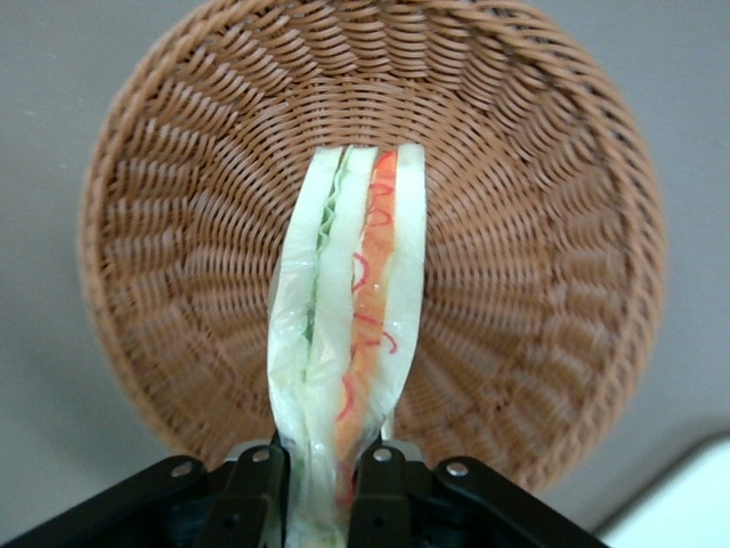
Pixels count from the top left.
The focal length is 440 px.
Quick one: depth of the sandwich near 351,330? Approximately 0.159m.
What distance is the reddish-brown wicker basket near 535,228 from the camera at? About 0.243m.
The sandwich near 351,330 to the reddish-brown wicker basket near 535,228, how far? About 0.137m.
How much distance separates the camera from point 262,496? Approximately 0.095m.
